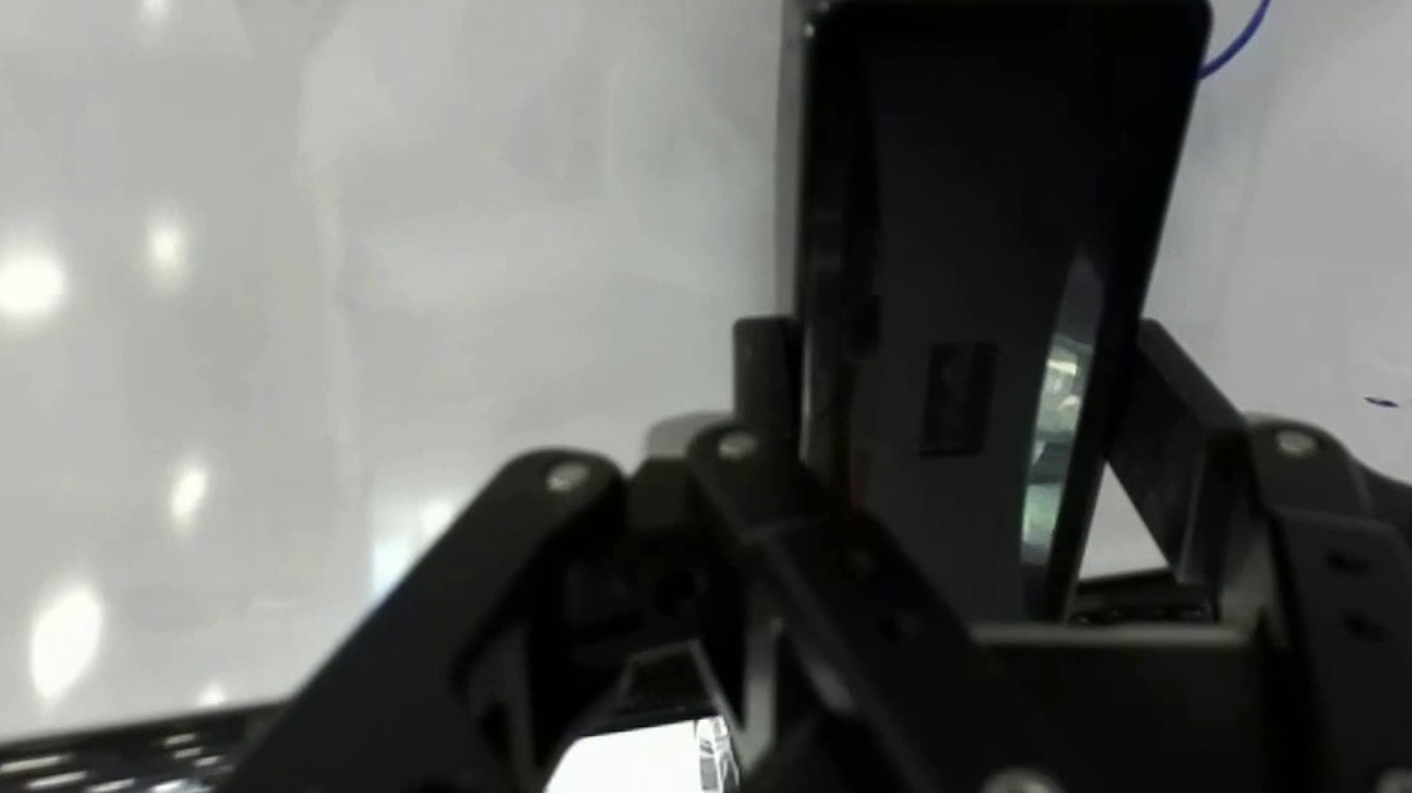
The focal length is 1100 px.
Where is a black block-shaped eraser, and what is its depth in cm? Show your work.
Location: (988, 156)
Opposite edges: (781, 208), (1145, 296)
Span in pixels = sqrt((1145 - 781)**2 + (296 - 208)**2) = 374 px
Physical span ~ 5.1 cm
Distance from the camera = focal length * physical span / span in pixels = 1100 * 5.1 / 374 = 15.0 cm
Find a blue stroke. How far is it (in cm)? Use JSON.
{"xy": [1245, 33], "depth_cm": 19.6}
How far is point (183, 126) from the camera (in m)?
0.16
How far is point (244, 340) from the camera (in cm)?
18.4
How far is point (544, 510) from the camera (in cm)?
11.0
